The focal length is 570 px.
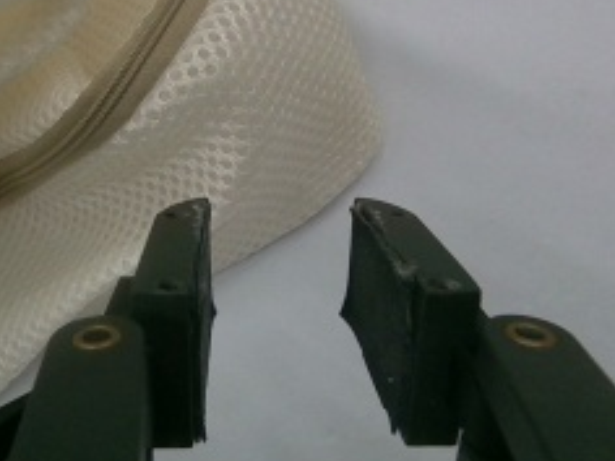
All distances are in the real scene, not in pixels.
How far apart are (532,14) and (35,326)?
200 millimetres

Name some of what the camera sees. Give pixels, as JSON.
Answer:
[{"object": "bag", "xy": [22, 139]}]

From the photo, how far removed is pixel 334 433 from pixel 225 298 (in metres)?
0.05

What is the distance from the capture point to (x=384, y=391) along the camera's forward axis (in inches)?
3.47

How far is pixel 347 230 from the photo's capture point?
17.6 cm

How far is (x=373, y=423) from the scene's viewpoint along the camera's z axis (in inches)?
6.01

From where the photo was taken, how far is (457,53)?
206 millimetres

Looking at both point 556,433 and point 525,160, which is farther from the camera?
point 525,160

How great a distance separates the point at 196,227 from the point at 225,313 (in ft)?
0.26

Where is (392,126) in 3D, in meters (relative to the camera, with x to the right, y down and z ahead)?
(0.028, -0.035, 0.193)

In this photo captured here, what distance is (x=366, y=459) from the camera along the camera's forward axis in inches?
5.85

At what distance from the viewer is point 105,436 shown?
2.12 inches

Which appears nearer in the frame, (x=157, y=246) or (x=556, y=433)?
(x=556, y=433)

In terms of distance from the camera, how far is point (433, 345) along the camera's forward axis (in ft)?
0.26

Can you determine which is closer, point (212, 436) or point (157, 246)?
point (157, 246)

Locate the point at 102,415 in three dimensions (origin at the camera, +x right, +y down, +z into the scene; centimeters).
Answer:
(-2.1, 1.9, 5.7)

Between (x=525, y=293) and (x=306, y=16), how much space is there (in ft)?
0.33

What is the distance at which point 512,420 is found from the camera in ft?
0.21
